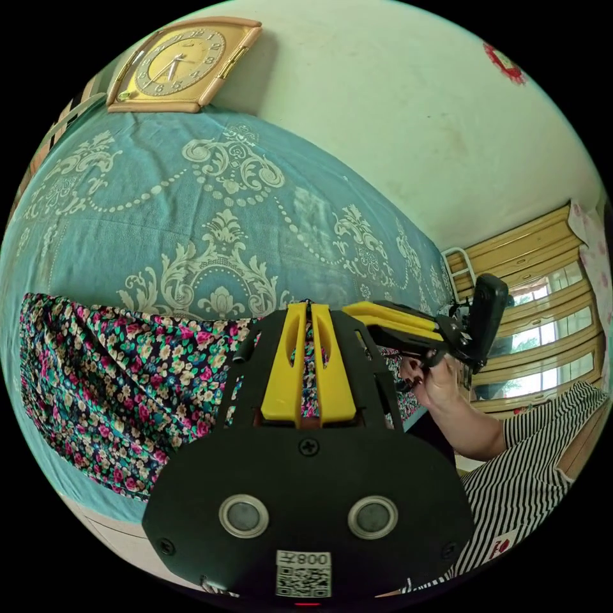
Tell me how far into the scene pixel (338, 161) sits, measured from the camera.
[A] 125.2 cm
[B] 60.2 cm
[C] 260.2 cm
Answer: B
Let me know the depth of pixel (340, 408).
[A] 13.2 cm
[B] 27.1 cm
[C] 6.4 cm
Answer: C
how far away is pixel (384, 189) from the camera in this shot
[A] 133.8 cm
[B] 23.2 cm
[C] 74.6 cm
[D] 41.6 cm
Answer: C
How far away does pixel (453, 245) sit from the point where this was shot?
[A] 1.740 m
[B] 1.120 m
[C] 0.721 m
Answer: B
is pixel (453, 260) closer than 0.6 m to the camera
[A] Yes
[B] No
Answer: B
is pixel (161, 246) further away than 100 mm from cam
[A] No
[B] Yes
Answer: B
